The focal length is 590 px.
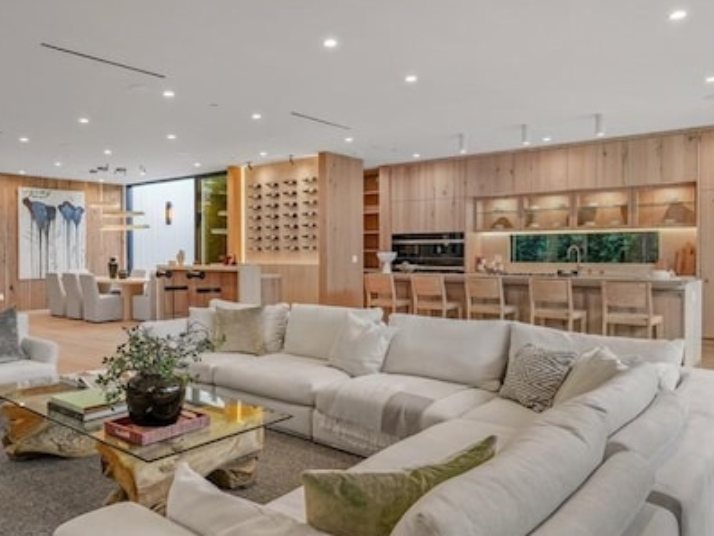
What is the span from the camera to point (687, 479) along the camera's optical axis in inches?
70.5

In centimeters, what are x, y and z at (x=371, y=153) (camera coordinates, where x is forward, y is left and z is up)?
(969, -21, 189)

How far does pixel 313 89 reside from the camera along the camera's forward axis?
569cm

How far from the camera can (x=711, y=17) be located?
4.19 metres

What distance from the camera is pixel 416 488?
4.35ft

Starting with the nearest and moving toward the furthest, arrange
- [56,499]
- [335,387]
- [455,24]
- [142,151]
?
[56,499], [335,387], [455,24], [142,151]

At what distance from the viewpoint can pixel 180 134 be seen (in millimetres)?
7667

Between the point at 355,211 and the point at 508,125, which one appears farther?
the point at 355,211

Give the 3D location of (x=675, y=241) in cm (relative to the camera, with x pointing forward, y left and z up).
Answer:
(878, -449, 37)

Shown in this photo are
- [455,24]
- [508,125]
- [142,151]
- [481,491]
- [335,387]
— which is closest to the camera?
[481,491]

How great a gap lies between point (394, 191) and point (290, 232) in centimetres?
232

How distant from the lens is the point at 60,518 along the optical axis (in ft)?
8.58

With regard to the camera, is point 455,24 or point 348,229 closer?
point 455,24

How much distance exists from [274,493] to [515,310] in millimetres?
4781

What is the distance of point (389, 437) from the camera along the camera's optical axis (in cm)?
326

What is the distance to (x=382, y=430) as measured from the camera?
129 inches

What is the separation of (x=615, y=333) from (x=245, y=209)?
652cm

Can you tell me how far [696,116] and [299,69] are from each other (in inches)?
198

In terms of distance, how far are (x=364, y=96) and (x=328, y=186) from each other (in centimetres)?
337

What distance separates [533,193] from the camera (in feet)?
31.6

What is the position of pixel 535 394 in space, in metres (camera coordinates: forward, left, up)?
(3.09, -0.90, -0.65)

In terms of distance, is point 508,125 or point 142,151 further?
point 142,151

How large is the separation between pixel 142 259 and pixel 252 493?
11263 mm
